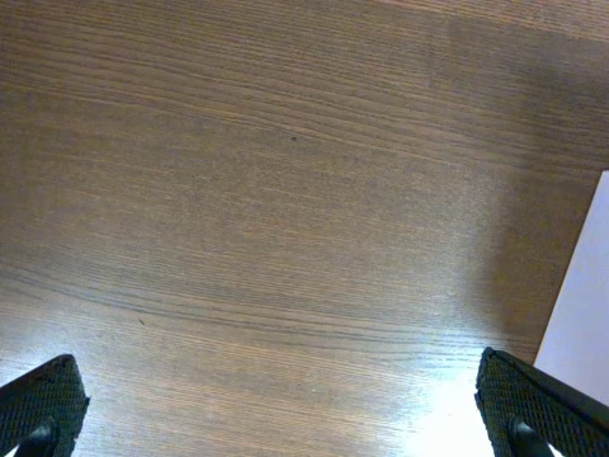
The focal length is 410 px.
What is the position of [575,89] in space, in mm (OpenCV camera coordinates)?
(202, -104, 315)

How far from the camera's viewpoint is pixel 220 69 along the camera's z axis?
1.005 feet

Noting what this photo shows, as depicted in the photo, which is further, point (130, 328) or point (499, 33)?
point (130, 328)

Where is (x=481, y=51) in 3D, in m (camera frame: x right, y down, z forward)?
(0.130, -0.131, 0.309)

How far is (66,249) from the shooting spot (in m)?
0.327

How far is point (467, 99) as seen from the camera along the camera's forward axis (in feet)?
1.033

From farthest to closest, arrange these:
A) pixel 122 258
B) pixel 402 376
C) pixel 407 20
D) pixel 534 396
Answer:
pixel 402 376 → pixel 122 258 → pixel 407 20 → pixel 534 396

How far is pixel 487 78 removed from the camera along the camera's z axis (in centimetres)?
31.2

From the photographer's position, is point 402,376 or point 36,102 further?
point 402,376

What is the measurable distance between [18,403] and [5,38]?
336mm

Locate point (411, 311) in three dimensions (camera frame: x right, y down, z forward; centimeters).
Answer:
(8.8, 6.9, 34.4)

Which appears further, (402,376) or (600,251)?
(402,376)

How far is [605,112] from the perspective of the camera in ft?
1.046

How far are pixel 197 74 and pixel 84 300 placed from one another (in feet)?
0.677

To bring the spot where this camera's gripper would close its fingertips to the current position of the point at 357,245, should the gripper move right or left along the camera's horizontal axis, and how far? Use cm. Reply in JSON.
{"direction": "right", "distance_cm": 4.7}

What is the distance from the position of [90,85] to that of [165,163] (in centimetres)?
8.0

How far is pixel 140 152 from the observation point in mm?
315

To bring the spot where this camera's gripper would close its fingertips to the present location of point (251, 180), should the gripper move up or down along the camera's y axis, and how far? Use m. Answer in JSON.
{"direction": "up", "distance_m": 0.071}

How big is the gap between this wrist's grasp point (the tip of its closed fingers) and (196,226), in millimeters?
248

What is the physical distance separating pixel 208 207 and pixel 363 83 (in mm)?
152

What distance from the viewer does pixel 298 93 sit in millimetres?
311

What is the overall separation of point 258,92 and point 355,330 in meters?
0.207

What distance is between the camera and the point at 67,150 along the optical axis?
31.4 cm

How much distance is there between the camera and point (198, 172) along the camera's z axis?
319 millimetres

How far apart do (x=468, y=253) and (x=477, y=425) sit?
0.513 feet

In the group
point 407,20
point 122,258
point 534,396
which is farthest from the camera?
point 122,258

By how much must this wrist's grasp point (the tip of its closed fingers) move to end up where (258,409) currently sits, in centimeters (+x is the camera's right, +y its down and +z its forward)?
(-3.5, 12.4, 26.1)
